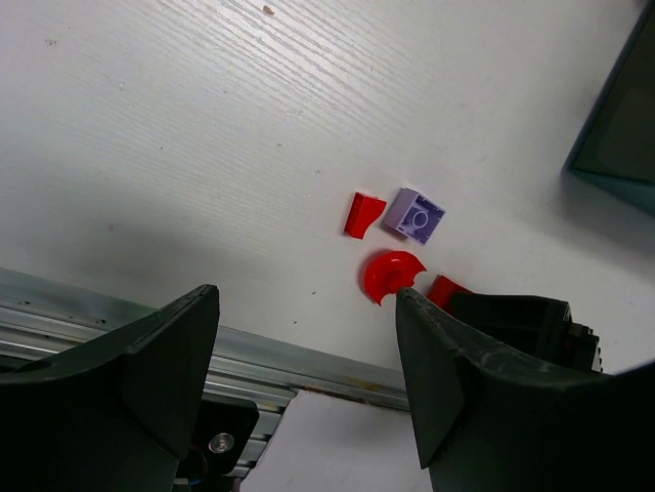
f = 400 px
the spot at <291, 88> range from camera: 26.1 cm
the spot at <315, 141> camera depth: 27.8 cm
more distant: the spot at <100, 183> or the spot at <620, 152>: The spot at <620, 152>
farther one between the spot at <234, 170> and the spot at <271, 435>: The spot at <271, 435>
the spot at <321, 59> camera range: 26.1 cm
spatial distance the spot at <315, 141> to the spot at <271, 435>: 25.1 cm
